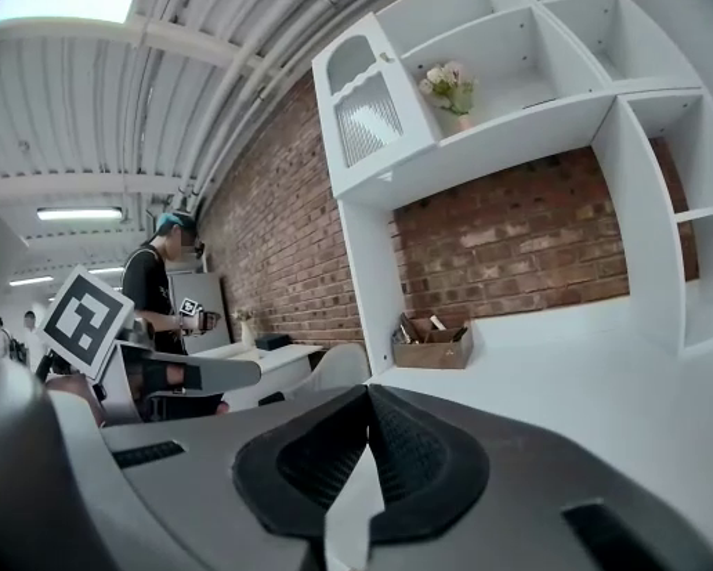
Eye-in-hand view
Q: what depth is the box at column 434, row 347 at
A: about 0.502 m
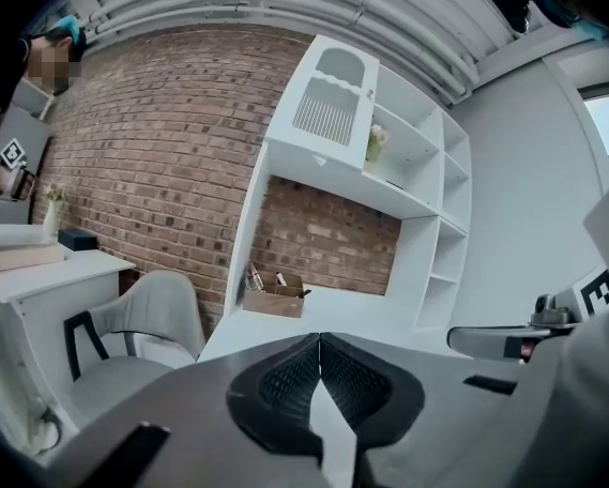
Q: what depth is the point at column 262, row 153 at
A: about 0.420 m
